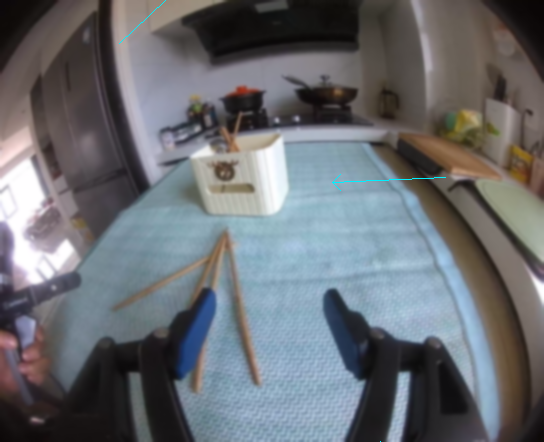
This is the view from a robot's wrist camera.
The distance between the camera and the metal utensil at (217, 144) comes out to 41 cm.
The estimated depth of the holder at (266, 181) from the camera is 34 cm.
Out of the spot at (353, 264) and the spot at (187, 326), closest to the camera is the spot at (187, 326).
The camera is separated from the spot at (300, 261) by 28 cm.
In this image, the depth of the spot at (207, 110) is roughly 111 cm.
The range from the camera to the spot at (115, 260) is 35 cm.
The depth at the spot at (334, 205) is 38 cm.
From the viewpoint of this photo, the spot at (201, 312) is 9 cm away.
